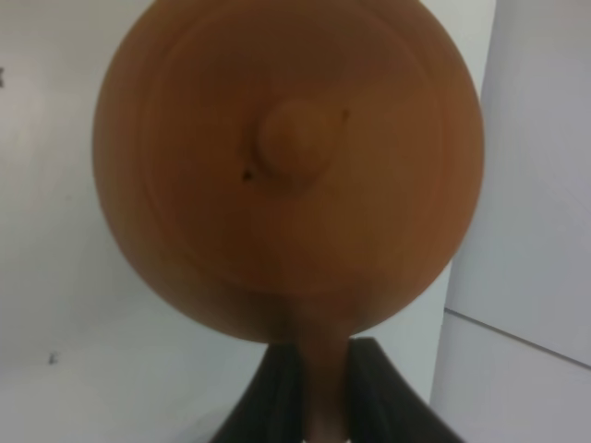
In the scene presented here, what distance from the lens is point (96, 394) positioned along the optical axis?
21.9 centimetres

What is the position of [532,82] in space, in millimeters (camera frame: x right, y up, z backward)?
(174, 104, -409)

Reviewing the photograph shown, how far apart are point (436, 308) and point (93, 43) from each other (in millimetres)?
371

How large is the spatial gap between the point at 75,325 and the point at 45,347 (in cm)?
1.2

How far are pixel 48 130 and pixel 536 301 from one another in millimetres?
385

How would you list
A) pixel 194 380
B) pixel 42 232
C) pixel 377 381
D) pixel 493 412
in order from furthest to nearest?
pixel 493 412
pixel 194 380
pixel 42 232
pixel 377 381

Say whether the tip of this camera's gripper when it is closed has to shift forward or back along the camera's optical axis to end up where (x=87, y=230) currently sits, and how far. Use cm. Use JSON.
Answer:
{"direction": "forward", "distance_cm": 7.7}

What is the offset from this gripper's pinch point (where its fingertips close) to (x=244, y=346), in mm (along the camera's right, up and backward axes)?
(-30, -31, -162)

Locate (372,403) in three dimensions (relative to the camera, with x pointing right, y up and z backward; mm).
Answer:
(12, -28, -88)

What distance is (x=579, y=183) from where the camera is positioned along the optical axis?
0.40 metres

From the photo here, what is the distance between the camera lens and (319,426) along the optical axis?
0.10 meters

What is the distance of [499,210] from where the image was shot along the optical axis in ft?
1.46

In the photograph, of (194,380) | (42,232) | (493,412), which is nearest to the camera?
(42,232)

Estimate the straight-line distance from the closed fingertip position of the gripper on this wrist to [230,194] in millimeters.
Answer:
43

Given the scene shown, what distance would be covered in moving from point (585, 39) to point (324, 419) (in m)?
0.38

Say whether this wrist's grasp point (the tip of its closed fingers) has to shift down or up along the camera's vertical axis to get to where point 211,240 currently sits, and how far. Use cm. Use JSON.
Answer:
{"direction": "up", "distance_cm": 2.7}

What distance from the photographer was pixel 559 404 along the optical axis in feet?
1.46

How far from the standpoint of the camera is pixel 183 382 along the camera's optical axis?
255 millimetres

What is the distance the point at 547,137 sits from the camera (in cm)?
40.8

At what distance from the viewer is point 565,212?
410 mm

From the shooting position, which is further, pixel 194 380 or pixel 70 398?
pixel 194 380

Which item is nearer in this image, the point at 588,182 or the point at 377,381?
the point at 377,381

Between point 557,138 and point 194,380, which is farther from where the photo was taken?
point 557,138

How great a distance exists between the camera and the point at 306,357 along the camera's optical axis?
0.347 feet

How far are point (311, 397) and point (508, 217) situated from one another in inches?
14.82

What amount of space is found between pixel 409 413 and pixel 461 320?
429mm

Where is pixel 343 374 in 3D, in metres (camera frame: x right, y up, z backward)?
(0.010, -0.028, -0.105)
